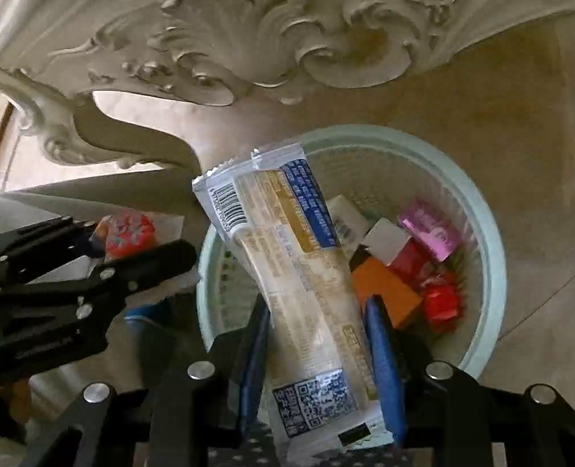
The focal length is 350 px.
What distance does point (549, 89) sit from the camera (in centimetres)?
37.4

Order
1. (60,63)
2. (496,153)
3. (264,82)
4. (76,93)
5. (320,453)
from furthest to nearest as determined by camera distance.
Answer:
(496,153), (76,93), (60,63), (264,82), (320,453)

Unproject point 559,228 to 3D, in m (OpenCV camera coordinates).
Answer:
(0.343, -0.002, 0.347)

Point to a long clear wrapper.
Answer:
[308,297]

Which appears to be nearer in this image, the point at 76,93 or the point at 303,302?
the point at 303,302

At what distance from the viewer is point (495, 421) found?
0.201 ft

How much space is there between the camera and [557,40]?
1.209 feet

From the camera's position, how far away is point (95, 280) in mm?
131

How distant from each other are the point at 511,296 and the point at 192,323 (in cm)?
49.0

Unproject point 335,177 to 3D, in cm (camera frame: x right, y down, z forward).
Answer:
(4.4, -5.2, 31.9)

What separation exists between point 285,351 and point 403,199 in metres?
0.23

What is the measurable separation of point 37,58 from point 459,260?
16.93 inches

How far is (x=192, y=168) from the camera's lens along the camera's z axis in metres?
0.57

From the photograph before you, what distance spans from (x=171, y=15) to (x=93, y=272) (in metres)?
0.14

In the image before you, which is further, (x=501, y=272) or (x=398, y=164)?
(x=398, y=164)

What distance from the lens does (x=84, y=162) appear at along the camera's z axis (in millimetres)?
447

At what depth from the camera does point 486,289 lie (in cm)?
20.4

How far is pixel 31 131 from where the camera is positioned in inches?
14.06
